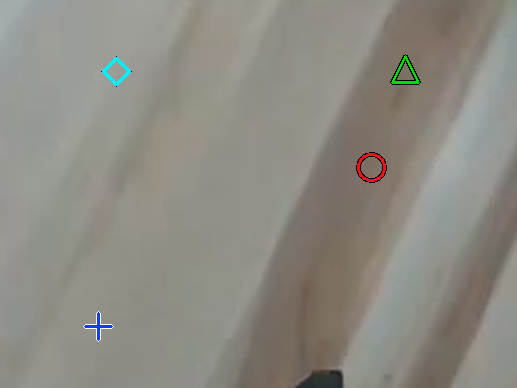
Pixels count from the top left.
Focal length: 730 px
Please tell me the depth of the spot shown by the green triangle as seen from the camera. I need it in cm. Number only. 31
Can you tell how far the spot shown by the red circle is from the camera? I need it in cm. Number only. 30
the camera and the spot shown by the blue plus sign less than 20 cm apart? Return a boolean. false
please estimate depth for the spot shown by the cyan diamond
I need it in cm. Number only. 32
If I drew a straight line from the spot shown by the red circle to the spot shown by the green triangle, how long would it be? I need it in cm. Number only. 5
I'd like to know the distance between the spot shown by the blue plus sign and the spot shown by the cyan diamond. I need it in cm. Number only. 10
